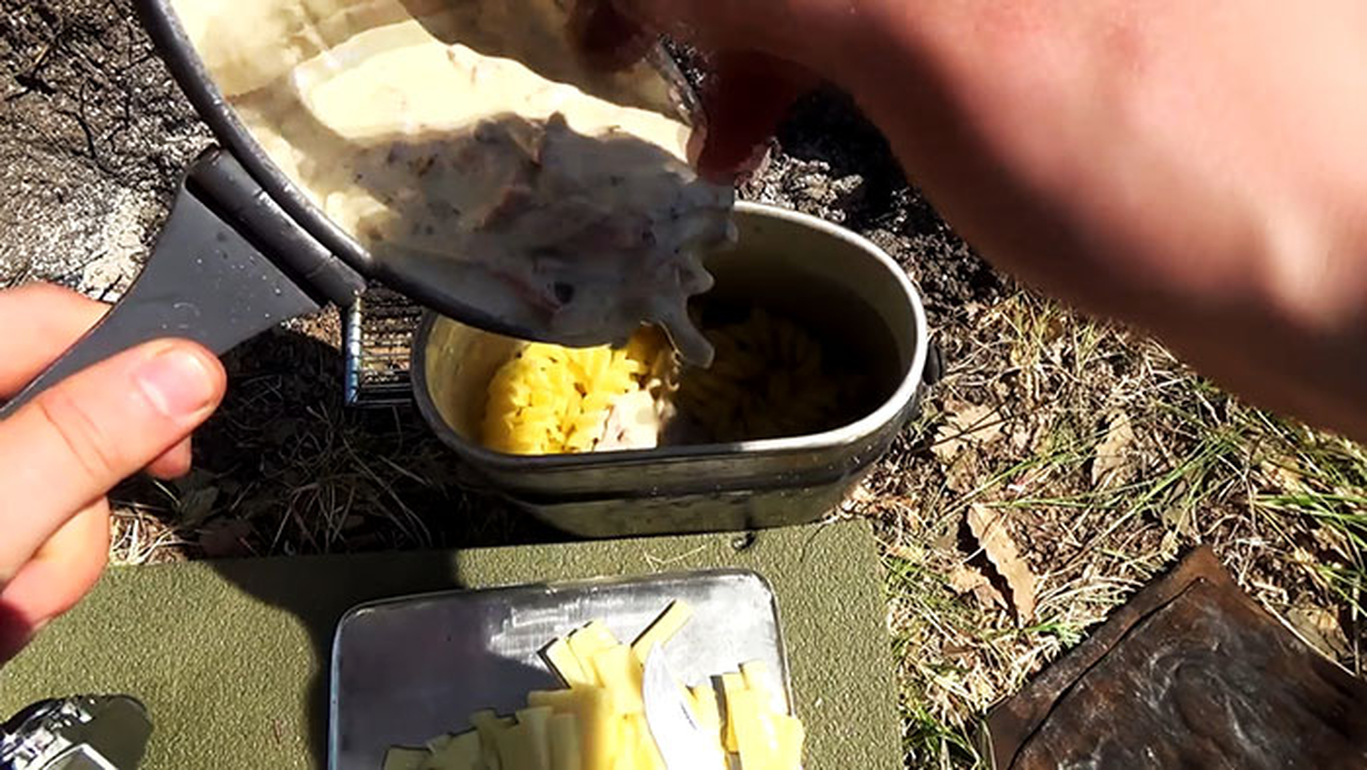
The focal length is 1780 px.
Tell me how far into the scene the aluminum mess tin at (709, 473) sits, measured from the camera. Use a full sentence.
The camera's distance to the aluminum mess tin at (709, 473) comes out to 564 millimetres.
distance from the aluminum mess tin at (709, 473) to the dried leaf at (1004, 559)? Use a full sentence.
The dried leaf at (1004, 559) lies at a distance from the aluminum mess tin at (709, 473) of about 138 millimetres.
